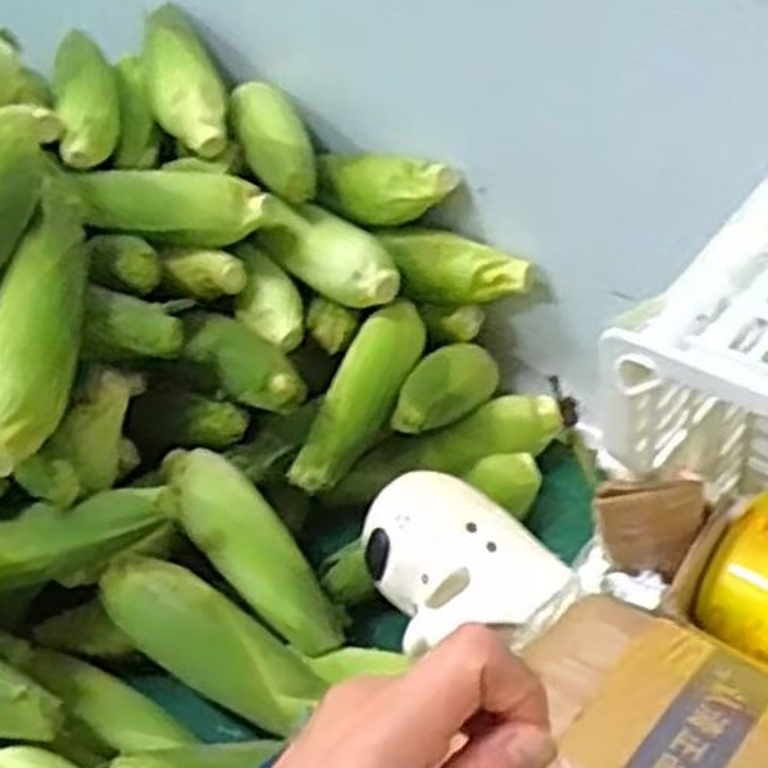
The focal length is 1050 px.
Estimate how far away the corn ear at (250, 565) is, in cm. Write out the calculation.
Opposite edges: (174, 451), (334, 650)
True size ≈ 21.1 cm
Size in pixels = √((334 − 174)² + (650 − 451)²) = 255 px
Distance from the camera = focal length × true size / size in pixels = 1050 × 21.1 / 255 = 86.9 cm
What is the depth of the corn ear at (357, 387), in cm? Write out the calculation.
Opposite edges: (410, 302), (311, 495)
True size ≈ 19.1 cm
Size in pixels = √((410 − 311)² + (495 − 302)²) = 217 px
Distance from the camera = focal length × true size / size in pixels = 1050 × 19.1 / 217 = 92.4 cm
